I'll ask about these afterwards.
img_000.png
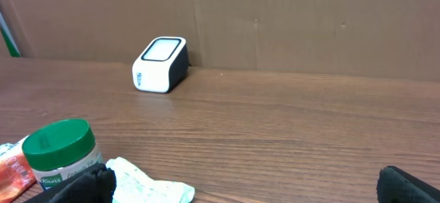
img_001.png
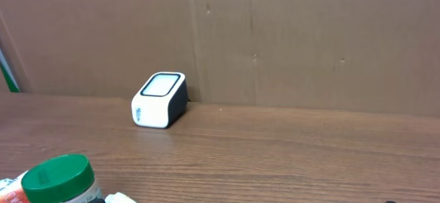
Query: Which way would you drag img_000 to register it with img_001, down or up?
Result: down
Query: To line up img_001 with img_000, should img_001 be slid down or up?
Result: up
